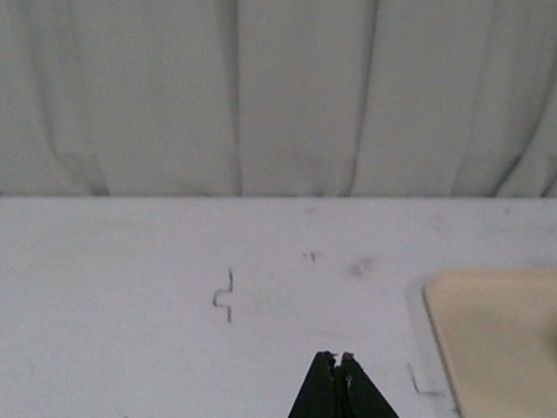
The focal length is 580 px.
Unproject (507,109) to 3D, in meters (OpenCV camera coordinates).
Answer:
(0.219, -0.095, 0.560)

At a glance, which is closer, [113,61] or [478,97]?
[113,61]

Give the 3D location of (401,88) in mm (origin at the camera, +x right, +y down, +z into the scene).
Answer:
(112, -109, 533)

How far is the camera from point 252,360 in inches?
16.66

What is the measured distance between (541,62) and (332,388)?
1.727ft

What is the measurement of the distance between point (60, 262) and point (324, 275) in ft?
0.797

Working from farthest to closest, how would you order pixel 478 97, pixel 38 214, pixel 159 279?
pixel 38 214, pixel 478 97, pixel 159 279

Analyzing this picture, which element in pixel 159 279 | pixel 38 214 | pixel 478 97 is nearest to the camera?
pixel 159 279

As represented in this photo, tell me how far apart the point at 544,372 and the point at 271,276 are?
0.229m

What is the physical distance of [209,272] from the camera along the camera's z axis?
0.514m

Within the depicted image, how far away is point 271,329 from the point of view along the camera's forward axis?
453mm

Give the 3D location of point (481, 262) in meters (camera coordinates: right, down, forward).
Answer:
(0.186, 0.050, 0.531)

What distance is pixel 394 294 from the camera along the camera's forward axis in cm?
49.1

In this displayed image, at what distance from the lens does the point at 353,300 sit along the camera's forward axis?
1.590 ft

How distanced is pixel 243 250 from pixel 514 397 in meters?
0.262

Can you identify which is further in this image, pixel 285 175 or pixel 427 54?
pixel 285 175

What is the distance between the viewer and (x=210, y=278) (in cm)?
50.8

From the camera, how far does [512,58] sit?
0.529 metres

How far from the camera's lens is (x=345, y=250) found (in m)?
0.544

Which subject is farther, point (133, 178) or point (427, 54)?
point (133, 178)

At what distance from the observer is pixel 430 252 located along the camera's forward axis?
1.784 ft

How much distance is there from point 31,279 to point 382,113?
0.354m

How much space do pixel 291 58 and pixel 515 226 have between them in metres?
0.283
